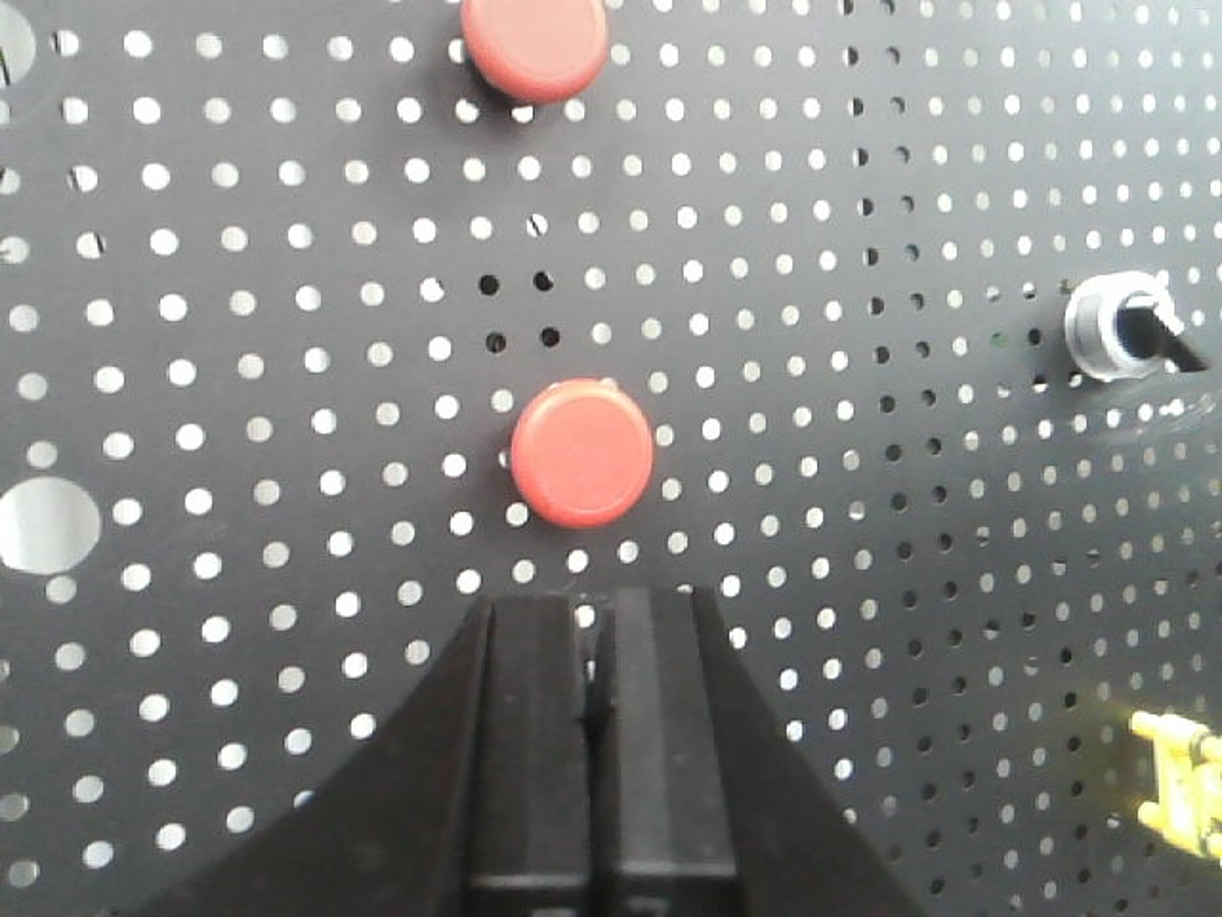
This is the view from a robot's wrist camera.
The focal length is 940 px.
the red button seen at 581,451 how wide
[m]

About 0.038 m

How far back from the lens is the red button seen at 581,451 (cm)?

About 24.4 cm

